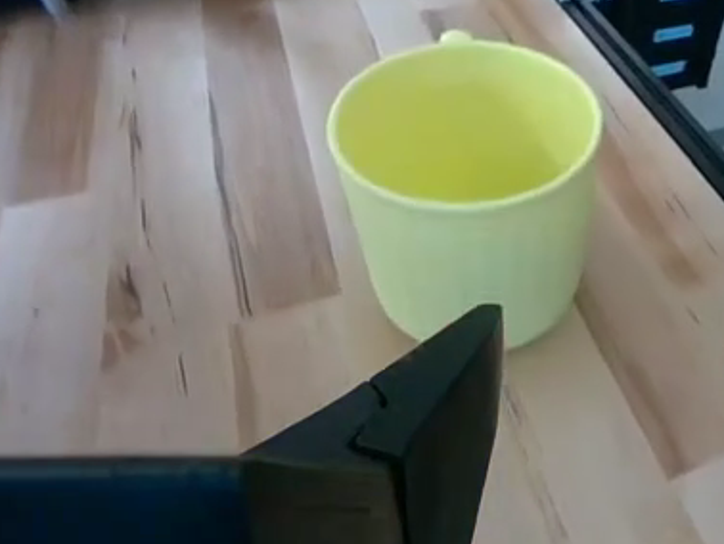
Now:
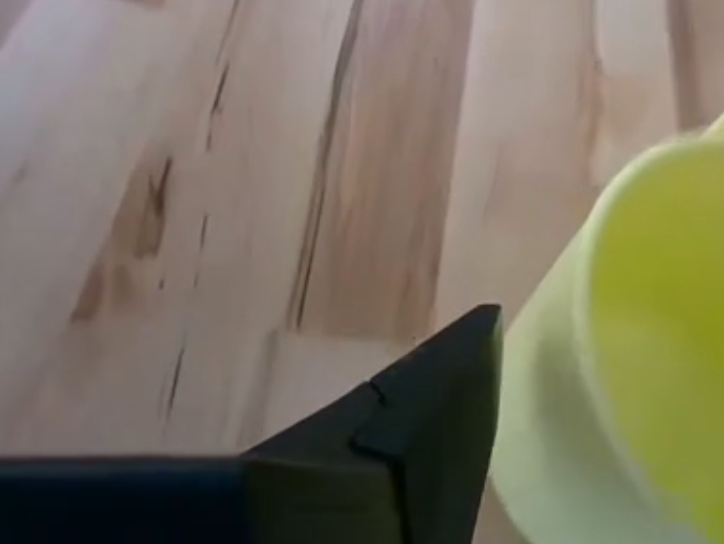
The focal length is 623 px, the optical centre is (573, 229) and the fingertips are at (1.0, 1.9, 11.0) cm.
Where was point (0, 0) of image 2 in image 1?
out of view
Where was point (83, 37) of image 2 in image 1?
[41, 227]
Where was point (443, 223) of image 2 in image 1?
[323, 226]
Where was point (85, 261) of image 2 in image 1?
[97, 338]
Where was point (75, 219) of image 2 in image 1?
[81, 319]
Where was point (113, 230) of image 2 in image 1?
[108, 316]
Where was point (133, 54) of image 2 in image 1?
[78, 222]
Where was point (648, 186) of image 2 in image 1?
[361, 102]
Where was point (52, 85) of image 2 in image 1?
[34, 259]
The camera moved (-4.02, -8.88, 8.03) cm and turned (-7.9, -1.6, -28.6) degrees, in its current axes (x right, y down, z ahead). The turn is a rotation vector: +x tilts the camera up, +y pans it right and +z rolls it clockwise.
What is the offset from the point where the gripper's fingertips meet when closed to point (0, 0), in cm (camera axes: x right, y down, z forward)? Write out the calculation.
Match in image 1: out of view, so can't triangulate
Depth ≈ 18.3 cm
Right of the camera ≈ -17.0 cm
Down from the camera ≈ -6.8 cm
From the fingertips = (right, down, depth) - fingertips = (-17.0, -6.8, 18.3) - (1.0, 1.9, 11.0) = (-18.0, -8.7, 7.3) cm
Would the fingertips close on that exact spot? no
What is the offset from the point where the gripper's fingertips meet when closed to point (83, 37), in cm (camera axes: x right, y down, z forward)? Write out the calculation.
Match in image 1: (41, 227)
Lens distortion: small
Without the rotation = (41, 227) rotated by (7.9, 1.6, 28.6) degrees = (138, -111)
Parallax in y = -111 - 37 = -148 px
Pixels from centre = -111 - 229 = -340 px
Depth = (focal length * move down - pixels from centre * move ahead) / parallax = (623 * (-8.88) - (-340) * 8.03) / (-148) = (-5532.24 - (-2730.2)) / (-148) = -2802.04 / (-148) = 18.9 cm
Right of the camera ≈ -15.1 cm
Down from the camera ≈ -5.9 cm
From the fingertips = (right, down, depth) - fingertips = (-15.1, -5.9, 18.9) - (1.0, 1.9, 11.0) = (-16.1, -7.8, 7.9) cm
Would the fingertips close on that exact spot? no
